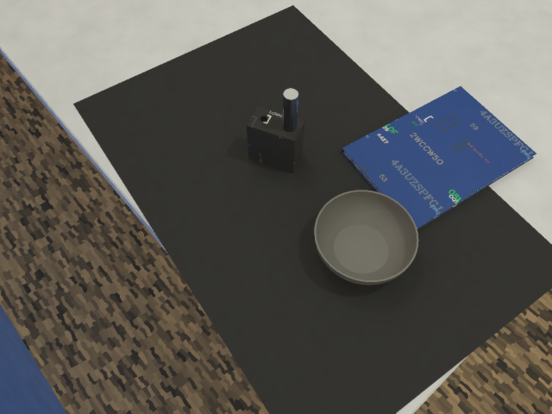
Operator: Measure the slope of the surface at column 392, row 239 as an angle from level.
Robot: 39°
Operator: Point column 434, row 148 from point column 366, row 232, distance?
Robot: 6 inches
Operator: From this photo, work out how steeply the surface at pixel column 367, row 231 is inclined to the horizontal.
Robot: 0°
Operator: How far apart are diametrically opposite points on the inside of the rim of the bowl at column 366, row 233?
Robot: 4 inches
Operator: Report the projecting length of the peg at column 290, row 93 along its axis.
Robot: 2 inches
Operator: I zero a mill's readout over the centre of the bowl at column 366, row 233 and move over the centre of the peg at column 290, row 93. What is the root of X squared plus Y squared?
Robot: 6 inches
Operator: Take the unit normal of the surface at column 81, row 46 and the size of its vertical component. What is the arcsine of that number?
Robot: 90°
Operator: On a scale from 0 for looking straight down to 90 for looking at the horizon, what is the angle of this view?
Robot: 31°
